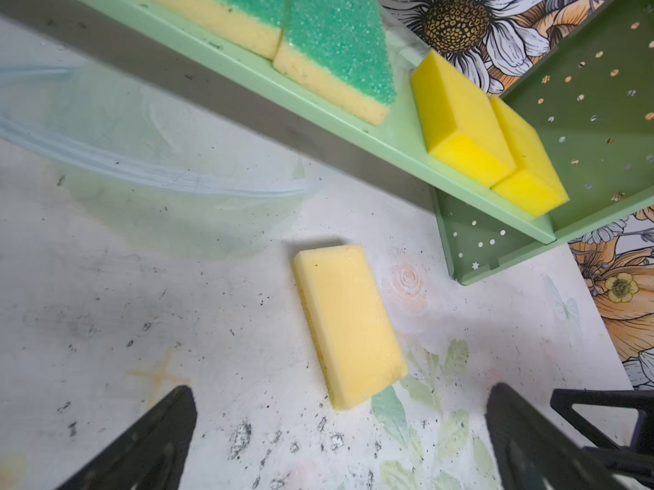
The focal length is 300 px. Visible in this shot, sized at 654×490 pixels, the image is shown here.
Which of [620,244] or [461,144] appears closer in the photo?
[461,144]

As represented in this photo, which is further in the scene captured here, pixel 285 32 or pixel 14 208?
pixel 14 208

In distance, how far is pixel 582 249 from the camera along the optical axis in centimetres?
72.8

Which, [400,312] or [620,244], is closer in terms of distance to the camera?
[400,312]

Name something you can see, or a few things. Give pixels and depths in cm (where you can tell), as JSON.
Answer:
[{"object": "clear bowl", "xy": [134, 161]}, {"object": "sponge", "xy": [350, 323], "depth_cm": 24.5}]

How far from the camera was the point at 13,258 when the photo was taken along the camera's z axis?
0.173 m

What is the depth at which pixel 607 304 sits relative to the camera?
66.1 centimetres

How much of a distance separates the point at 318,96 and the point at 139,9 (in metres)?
0.083

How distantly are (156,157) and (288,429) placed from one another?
0.692 feet

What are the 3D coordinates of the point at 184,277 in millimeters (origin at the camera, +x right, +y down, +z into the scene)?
(-98, 20, 214)

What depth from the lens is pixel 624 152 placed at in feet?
0.822

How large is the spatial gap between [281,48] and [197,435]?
202mm

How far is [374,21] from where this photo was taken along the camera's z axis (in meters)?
0.197

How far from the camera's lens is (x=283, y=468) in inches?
7.81

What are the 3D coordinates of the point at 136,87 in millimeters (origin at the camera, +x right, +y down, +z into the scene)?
(-158, -123, 254)

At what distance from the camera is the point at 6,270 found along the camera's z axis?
169 millimetres

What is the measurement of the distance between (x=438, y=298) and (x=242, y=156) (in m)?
0.260

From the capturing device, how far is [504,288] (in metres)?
0.443
